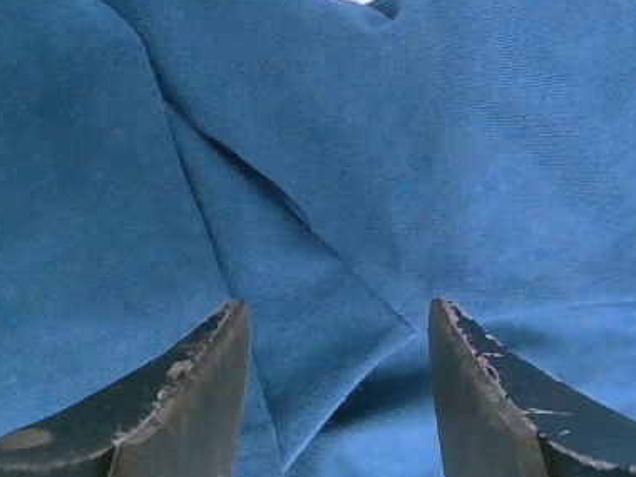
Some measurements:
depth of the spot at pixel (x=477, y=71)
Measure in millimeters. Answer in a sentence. The spot at pixel (x=477, y=71) lies at roughly 157 mm from the camera.
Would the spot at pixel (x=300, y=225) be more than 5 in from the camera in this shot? Yes.
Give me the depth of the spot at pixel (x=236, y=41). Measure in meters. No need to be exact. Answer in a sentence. The z-distance from the camera to the spot at pixel (x=236, y=41) is 0.15 m.
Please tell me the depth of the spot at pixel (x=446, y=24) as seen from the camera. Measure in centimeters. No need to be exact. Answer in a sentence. From the viewpoint of this photo, the spot at pixel (x=446, y=24) is 15 cm away.
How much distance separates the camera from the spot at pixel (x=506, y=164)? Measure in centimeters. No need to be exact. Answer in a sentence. The camera is separated from the spot at pixel (x=506, y=164) by 17 cm.
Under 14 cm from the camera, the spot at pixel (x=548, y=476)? Yes.
